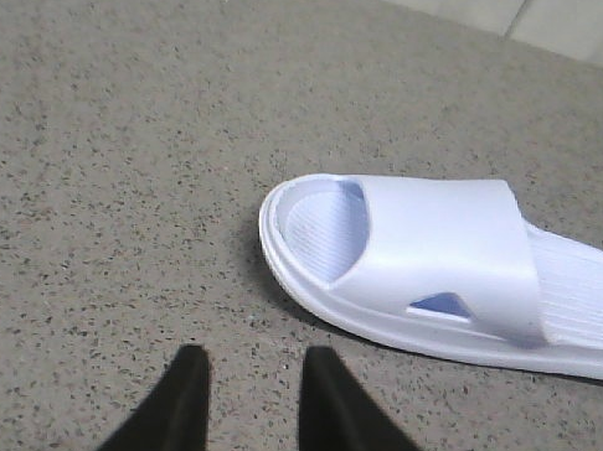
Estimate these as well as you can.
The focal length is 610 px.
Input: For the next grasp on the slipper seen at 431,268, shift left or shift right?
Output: Right
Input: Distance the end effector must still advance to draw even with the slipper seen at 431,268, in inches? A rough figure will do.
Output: ~6 inches
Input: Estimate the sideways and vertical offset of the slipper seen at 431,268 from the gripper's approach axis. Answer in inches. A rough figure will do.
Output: 3 inches to the right and 2 inches down
